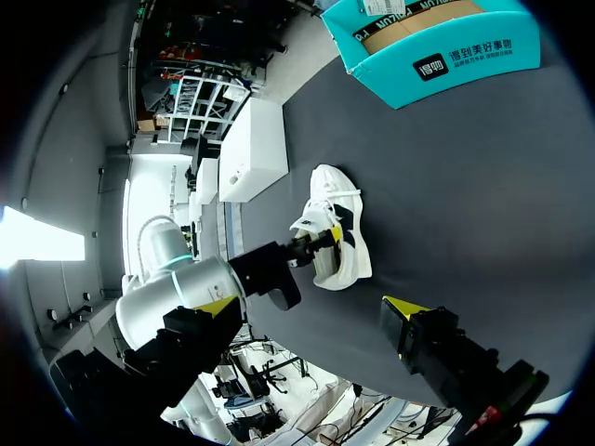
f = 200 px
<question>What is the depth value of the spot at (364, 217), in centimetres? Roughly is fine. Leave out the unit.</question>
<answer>42</answer>
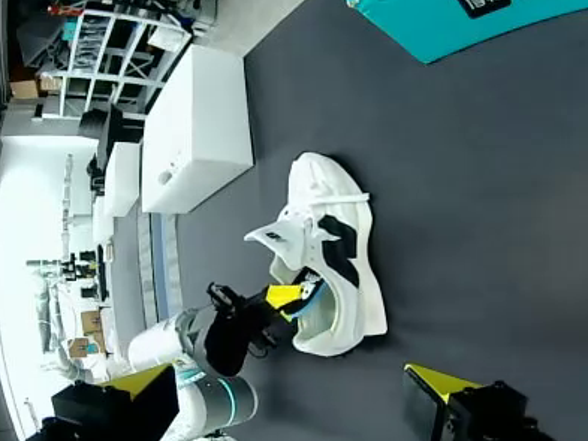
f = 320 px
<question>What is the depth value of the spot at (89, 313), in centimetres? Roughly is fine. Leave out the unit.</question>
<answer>358</answer>
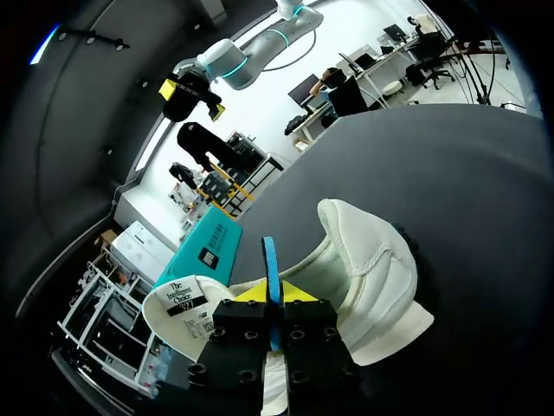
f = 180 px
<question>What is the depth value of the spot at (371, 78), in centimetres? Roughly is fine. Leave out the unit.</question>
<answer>241</answer>
